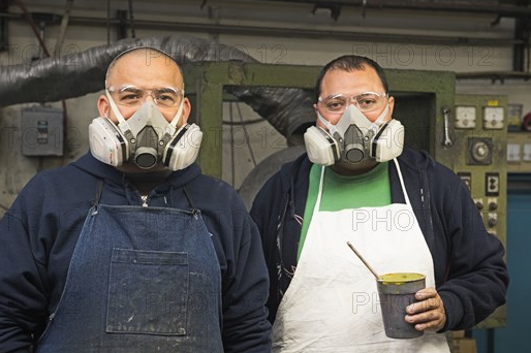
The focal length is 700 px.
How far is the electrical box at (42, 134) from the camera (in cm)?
377.0
